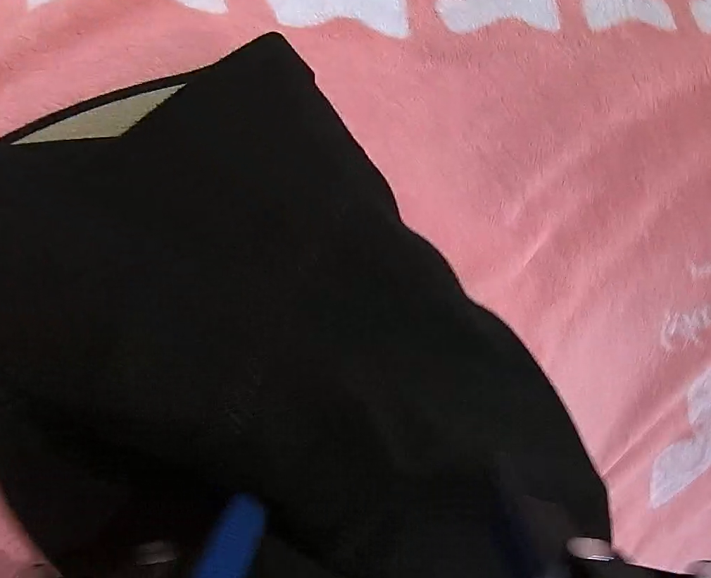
From the lens, the plain black fabric pants located at column 208, row 320 is about 12.9 cm away.
From the lens, the pink fleece blanket located at column 552, row 165 is about 32.8 cm away.
From the lens, pixel column 469, row 70 is about 30.3 cm away.
